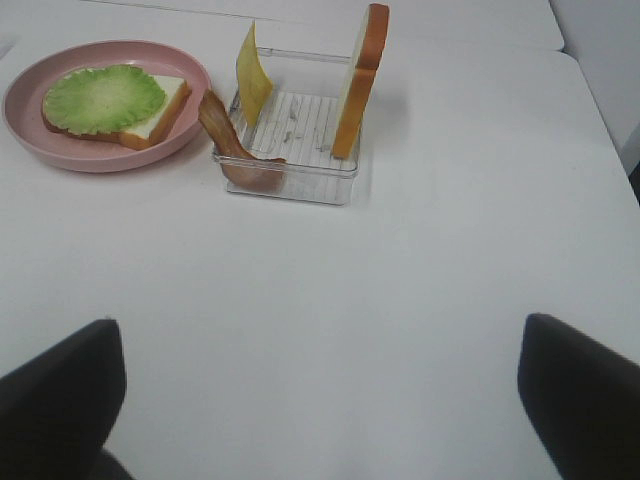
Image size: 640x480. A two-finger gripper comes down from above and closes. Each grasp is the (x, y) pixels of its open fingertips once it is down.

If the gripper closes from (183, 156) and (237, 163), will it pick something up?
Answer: No

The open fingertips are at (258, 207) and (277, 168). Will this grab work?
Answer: Yes

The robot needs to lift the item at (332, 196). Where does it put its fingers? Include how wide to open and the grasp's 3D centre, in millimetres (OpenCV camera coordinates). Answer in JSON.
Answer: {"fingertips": [[189, 117], [265, 143]], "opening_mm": 81, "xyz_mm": [-85, -84, 460]}

